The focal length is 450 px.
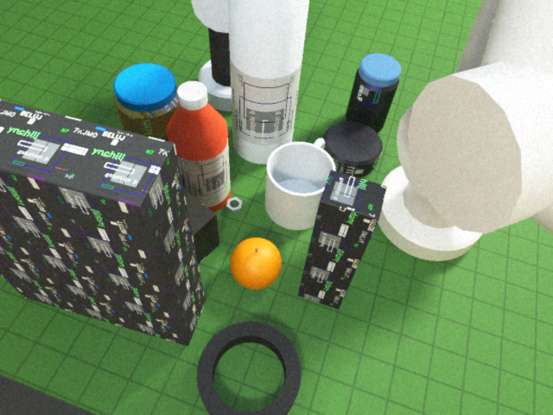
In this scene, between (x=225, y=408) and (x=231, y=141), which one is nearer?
(x=225, y=408)

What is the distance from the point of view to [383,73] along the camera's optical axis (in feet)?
1.995

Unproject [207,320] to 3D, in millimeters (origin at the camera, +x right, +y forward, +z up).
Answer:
(-79, 519, -129)

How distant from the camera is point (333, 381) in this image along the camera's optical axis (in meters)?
0.488

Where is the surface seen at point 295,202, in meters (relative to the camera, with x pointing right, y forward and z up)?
(0.022, 0.542, 0.006)

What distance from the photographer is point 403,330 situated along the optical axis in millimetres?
525

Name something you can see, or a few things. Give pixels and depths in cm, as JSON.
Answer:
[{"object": "box", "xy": [97, 223], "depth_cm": 30.7}, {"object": "mug", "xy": [299, 177], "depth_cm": 63.2}, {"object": "can", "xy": [352, 148], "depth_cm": 63.2}, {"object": "jar", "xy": [373, 91], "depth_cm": 61.7}]

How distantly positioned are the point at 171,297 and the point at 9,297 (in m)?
0.256

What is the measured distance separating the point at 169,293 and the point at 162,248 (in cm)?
6.3

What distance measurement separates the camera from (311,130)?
2.282 ft

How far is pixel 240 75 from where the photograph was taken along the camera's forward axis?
535mm

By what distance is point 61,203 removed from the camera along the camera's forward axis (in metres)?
0.297

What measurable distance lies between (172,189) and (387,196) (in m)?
0.345

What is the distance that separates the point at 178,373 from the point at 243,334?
0.264 ft

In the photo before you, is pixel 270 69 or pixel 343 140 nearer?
pixel 270 69

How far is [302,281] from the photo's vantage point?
0.506 meters

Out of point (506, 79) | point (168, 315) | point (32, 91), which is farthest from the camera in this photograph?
point (32, 91)

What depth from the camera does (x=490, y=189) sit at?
0.918ft
